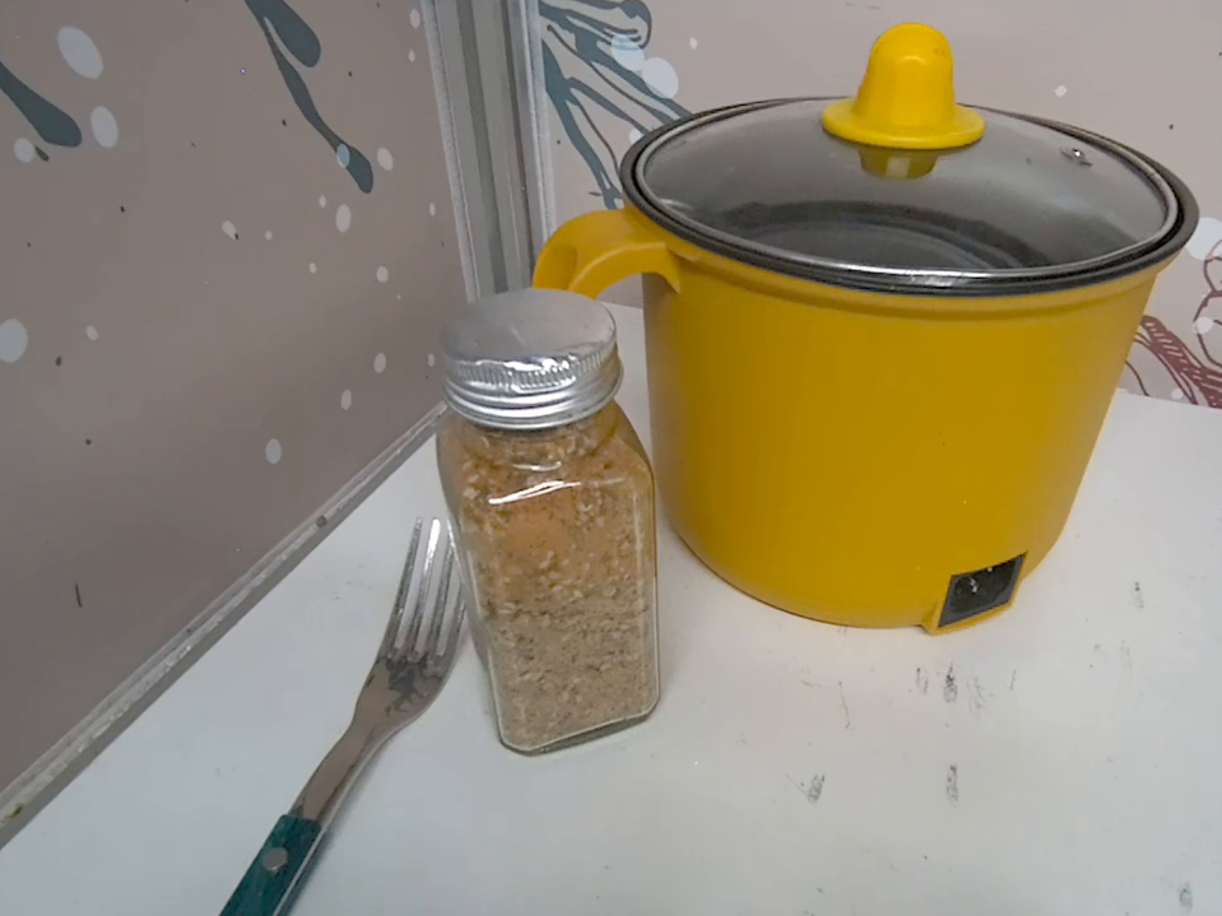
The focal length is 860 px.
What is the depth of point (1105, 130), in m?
0.40
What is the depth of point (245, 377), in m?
0.36
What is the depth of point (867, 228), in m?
0.22
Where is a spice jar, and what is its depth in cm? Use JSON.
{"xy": [554, 531], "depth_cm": 20.6}
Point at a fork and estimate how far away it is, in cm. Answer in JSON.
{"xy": [338, 767], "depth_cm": 24.6}
